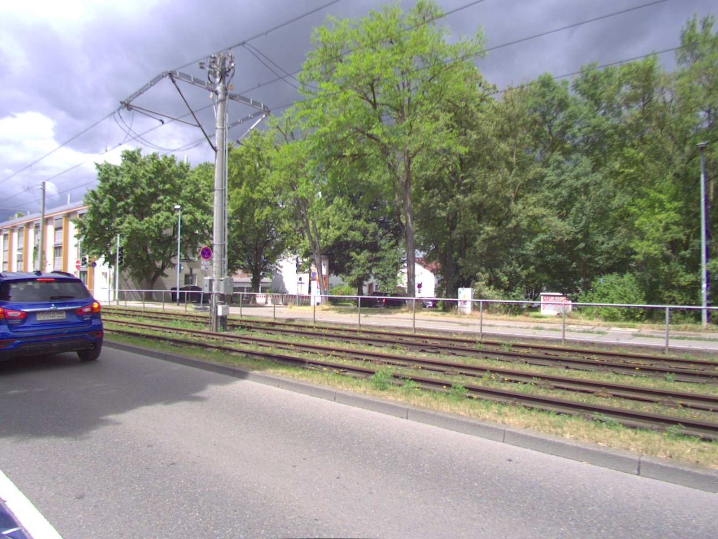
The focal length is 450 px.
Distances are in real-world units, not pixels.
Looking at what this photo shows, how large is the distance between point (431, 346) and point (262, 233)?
3412 centimetres

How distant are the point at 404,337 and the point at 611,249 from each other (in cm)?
1462

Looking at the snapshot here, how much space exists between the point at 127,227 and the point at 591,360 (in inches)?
1206

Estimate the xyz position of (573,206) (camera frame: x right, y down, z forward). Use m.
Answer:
(10.60, -3.02, 23.00)

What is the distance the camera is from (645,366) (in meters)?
9.05

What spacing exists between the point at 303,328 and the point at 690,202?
624 inches

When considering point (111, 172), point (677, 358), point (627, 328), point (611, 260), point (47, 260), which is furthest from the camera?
point (47, 260)

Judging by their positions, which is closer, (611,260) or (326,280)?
(611,260)

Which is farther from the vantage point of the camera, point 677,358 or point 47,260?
point 47,260

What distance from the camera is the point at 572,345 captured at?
10.9 meters

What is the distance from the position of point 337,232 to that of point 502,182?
15.4 meters

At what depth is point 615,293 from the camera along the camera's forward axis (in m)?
20.2

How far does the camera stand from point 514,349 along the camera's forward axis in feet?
33.8

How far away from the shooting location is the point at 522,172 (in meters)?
23.8

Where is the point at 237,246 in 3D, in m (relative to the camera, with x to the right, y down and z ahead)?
(-15.83, -2.93, 57.19)

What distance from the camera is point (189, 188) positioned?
1422 inches

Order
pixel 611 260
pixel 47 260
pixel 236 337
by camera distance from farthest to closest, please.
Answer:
1. pixel 47 260
2. pixel 611 260
3. pixel 236 337

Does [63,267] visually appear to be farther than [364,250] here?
Yes

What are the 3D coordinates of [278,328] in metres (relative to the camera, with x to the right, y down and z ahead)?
(-2.77, 1.97, 15.23)

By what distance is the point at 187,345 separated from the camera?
11.1m

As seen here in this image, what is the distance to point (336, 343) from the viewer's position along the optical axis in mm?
11504

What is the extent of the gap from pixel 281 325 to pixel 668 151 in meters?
17.1

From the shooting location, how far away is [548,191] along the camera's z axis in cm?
2282
